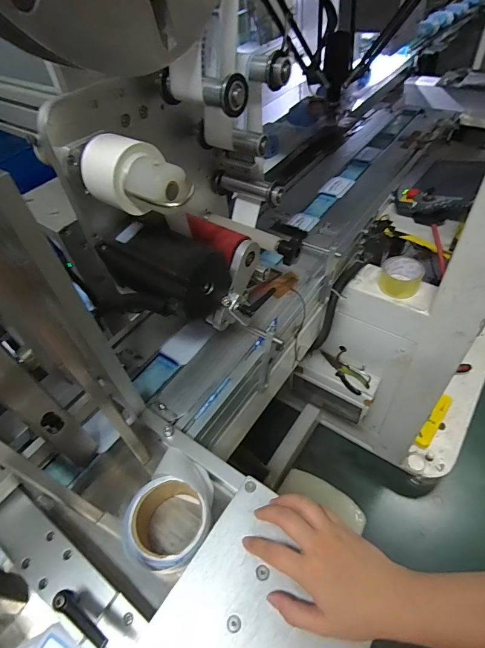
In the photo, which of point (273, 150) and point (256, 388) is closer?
point (256, 388)

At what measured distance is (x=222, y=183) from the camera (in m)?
0.616

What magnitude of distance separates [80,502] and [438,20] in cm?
265.4

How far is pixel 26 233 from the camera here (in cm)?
29.8

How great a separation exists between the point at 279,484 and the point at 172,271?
85.2cm

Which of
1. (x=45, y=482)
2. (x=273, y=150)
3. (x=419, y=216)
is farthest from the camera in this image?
(x=273, y=150)

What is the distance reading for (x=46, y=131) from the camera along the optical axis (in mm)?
383

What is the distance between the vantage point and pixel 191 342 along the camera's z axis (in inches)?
25.59

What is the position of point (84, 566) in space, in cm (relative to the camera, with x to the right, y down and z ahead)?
(-16.8, 25.8, 39.1)

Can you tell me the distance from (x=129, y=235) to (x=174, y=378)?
24.2cm

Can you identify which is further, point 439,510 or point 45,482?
point 439,510

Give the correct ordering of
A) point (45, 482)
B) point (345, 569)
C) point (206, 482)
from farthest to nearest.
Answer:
point (206, 482) > point (45, 482) > point (345, 569)

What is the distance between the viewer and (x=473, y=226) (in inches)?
23.67

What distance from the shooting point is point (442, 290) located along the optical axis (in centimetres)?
71.3

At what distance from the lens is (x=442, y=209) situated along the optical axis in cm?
82.8

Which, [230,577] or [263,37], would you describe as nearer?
[230,577]

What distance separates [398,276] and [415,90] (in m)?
1.286

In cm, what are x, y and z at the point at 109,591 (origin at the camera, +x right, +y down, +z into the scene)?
(-13.6, 27.5, 37.7)

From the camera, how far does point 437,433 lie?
4.182 ft

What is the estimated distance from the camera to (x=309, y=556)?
34.5 cm

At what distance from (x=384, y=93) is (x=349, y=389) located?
132.2cm

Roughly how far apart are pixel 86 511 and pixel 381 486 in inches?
45.81

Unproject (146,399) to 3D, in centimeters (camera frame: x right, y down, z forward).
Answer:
(-15.2, 11.9, 58.1)
